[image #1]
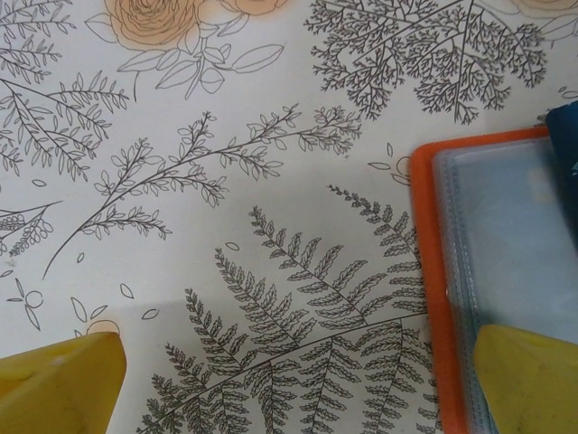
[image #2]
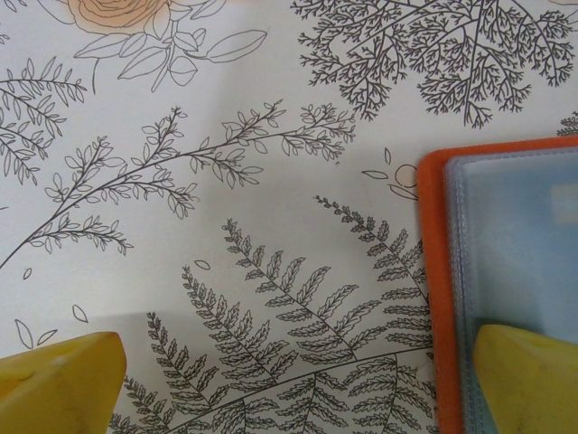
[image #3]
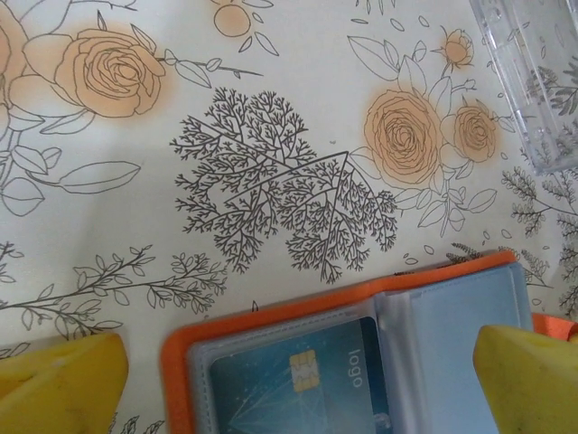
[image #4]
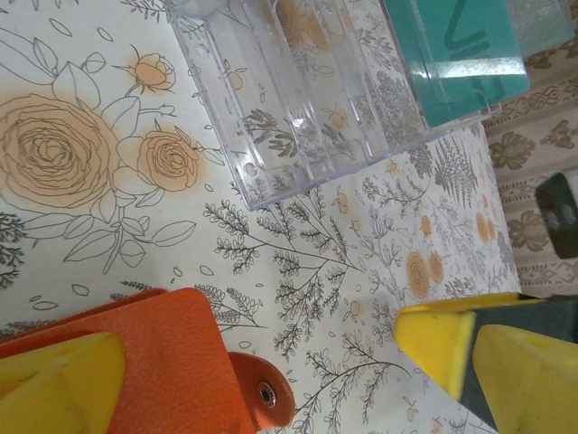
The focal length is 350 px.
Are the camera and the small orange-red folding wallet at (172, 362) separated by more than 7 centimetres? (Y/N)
Y
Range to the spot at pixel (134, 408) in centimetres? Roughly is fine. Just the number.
10
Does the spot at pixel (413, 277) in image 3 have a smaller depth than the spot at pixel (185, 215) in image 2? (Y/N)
N
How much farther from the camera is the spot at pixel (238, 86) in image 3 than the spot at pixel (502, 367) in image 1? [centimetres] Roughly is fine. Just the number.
3
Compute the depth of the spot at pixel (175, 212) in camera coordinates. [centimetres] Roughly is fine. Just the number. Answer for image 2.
11
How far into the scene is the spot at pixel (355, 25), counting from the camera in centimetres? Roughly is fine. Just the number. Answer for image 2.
11
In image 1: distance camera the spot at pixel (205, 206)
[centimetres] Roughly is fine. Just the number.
13
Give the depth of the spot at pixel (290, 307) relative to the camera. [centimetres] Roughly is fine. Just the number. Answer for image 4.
18
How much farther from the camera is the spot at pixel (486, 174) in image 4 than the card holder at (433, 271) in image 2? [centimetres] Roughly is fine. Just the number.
42
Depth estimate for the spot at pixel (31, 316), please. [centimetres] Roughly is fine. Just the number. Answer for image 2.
11
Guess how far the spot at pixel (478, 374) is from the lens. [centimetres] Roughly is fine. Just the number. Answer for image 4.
9
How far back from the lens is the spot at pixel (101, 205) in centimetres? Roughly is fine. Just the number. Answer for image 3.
10
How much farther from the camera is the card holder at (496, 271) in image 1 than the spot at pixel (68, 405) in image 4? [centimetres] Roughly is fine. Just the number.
4
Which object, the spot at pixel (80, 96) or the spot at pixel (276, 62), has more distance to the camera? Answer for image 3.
spot at pixel (276, 62)
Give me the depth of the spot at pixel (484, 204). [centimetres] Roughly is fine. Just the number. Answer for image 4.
48
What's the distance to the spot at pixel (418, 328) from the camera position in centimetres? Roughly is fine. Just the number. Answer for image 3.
12
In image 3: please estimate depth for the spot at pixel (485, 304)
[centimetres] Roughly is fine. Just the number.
14
